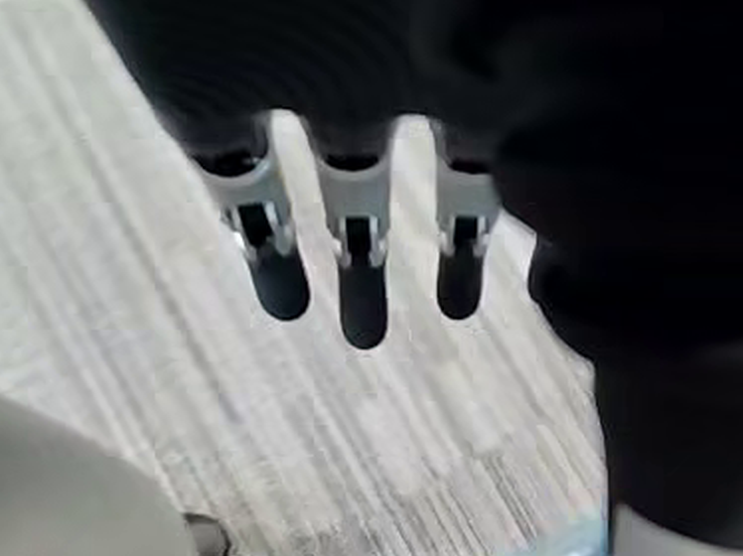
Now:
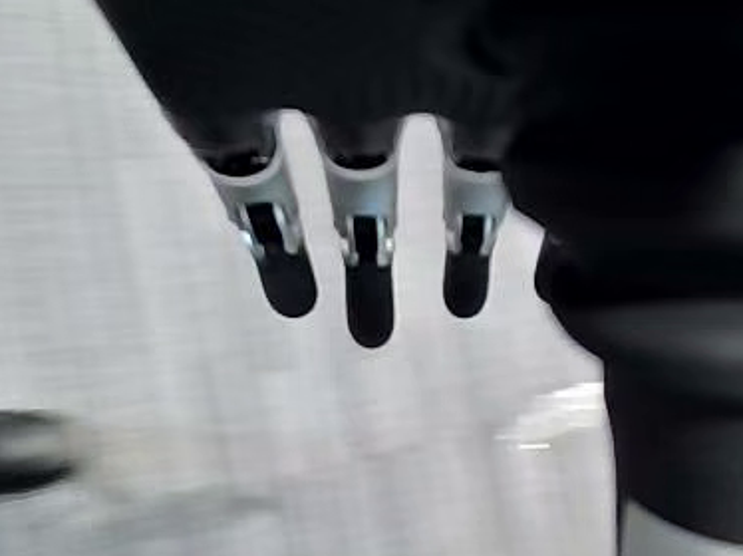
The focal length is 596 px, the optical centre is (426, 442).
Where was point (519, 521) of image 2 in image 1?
out of view
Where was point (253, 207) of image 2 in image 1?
on the gripper
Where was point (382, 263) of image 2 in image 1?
on the gripper
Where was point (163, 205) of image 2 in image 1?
hidden
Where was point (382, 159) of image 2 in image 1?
on the gripper
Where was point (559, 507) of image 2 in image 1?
out of view
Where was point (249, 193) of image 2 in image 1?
on the gripper
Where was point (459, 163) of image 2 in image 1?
on the gripper
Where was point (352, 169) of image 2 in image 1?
on the gripper
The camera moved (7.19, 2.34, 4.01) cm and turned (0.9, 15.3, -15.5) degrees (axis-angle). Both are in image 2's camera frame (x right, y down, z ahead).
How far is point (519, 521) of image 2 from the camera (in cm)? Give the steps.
Match in image 1: out of view, so can't triangulate
Estimated depth ~ 77.1 cm
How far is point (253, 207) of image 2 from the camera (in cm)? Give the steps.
Match in image 1: it moves with the camera, so can't triangulate
Estimated depth ~ 14.6 cm
